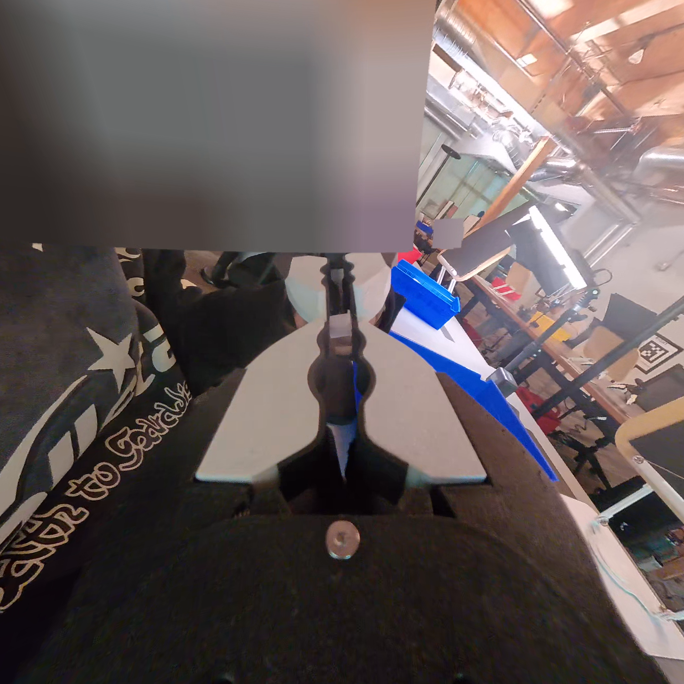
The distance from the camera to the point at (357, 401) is 444 mm.
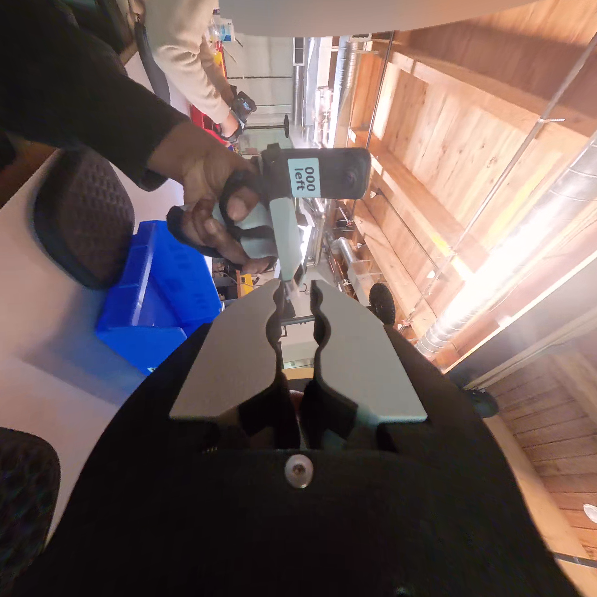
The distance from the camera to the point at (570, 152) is 1674 mm.
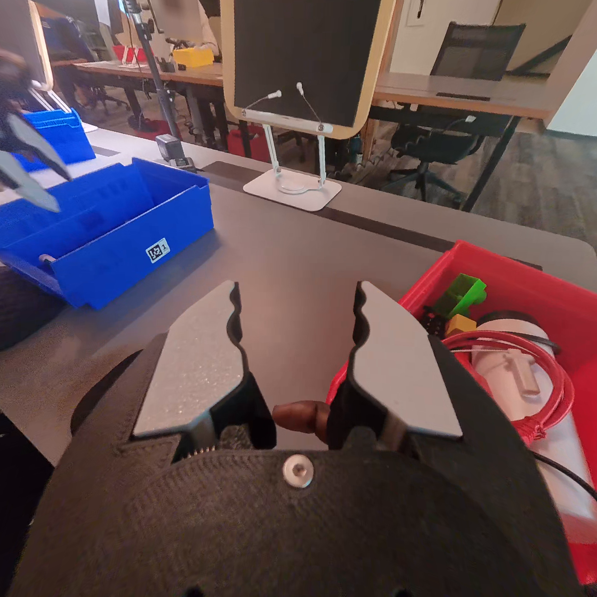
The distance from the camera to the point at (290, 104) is 502 mm.
